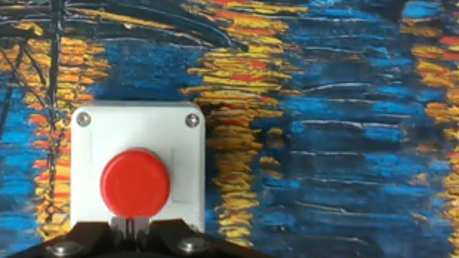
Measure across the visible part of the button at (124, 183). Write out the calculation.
Real size ≈ 3.2 cm
Edges: (99, 183), (169, 183)
Apparent size = 169 − 99 = 70 px
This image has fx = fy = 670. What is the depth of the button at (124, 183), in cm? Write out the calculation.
Distance from the camera = focal length × real size ÷ apparent size = 670 × 3.2 ÷ 70 = 30.6 cm
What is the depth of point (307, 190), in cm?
38.9
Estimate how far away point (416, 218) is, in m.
0.39
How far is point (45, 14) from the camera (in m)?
0.39
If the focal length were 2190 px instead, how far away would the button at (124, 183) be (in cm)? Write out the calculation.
Distance from the camera = focal length × real size ÷ apparent size = 2190 × 3.2 ÷ 70 = 100.1 cm
